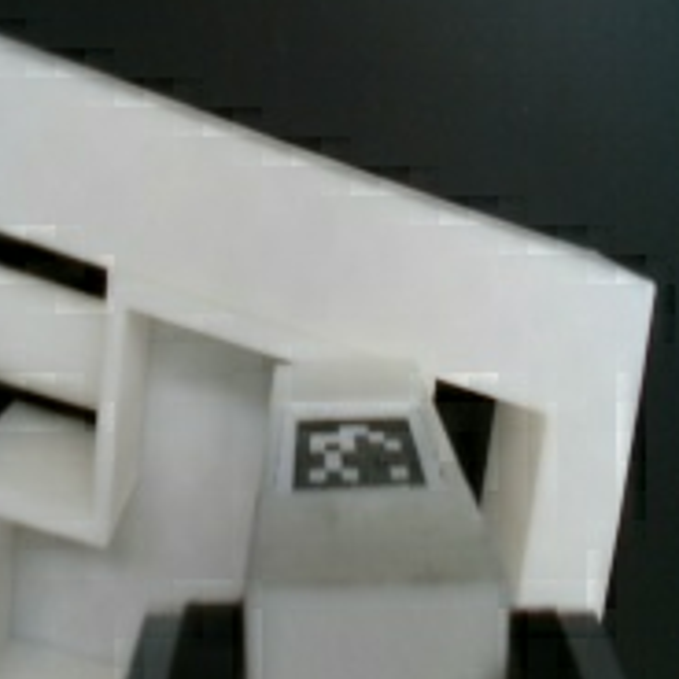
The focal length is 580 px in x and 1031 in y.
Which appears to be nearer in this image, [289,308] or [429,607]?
[429,607]

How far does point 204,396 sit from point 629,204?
0.370 feet

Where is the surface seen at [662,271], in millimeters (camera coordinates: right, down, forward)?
(84, -10, 155)

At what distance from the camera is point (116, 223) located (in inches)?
4.60

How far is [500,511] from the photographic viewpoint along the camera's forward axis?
0.475ft

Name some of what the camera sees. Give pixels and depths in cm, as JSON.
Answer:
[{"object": "tagged chair leg", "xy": [367, 529], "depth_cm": 7.4}]

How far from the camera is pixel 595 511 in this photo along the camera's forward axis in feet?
0.425

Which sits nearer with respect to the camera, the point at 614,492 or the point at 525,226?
the point at 614,492

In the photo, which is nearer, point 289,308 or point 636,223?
point 289,308

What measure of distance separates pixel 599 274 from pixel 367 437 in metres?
0.064

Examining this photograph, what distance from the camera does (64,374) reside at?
0.132 metres

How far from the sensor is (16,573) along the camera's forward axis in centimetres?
15.3

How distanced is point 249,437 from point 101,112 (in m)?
0.059

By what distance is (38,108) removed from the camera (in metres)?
0.113

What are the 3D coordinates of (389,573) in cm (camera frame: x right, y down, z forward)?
(0.6, 1.5, 6.9)

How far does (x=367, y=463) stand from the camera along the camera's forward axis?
0.084m

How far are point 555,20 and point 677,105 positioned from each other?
34mm

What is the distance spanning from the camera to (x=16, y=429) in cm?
14.2
